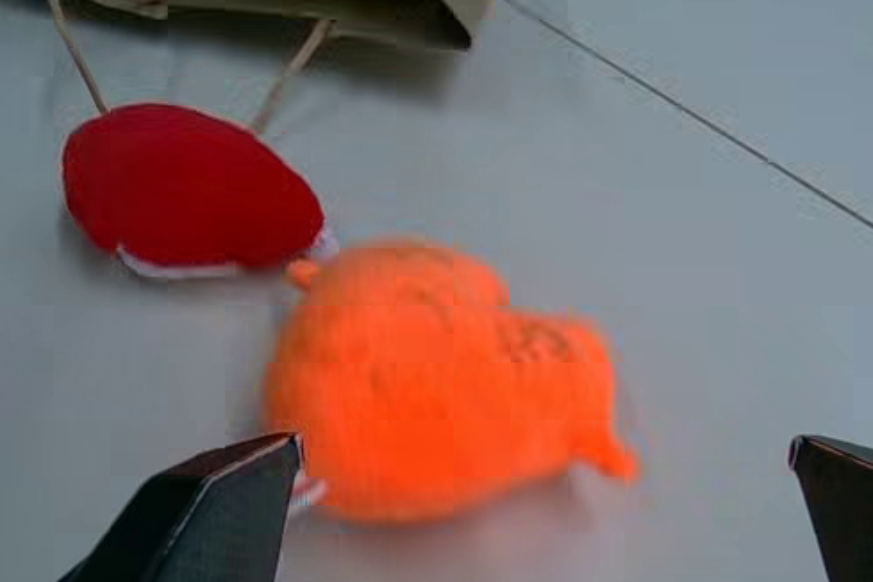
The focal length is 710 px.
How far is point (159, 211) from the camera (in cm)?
20.3
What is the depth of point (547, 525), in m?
0.195
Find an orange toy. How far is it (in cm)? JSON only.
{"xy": [431, 402], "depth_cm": 15.8}
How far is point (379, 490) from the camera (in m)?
0.155
